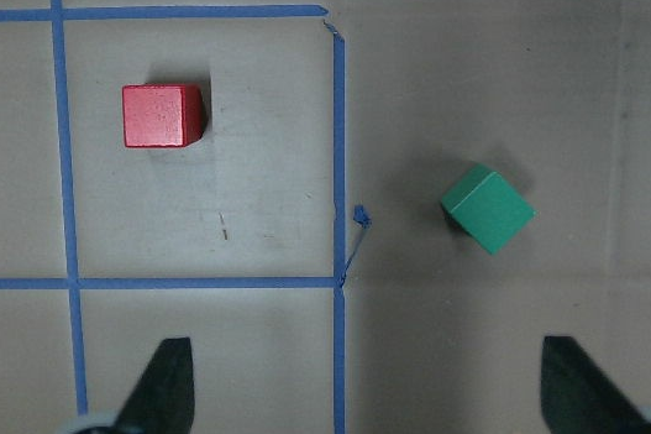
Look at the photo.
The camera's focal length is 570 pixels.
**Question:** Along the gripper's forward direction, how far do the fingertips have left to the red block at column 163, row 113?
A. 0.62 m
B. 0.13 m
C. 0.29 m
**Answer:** C

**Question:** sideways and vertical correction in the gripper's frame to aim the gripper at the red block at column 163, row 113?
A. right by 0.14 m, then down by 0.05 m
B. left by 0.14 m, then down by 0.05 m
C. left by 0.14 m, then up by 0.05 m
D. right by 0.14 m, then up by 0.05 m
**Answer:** C

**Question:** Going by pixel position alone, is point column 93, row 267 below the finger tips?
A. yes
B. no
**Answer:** B

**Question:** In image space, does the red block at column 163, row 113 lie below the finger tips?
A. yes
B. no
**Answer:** B

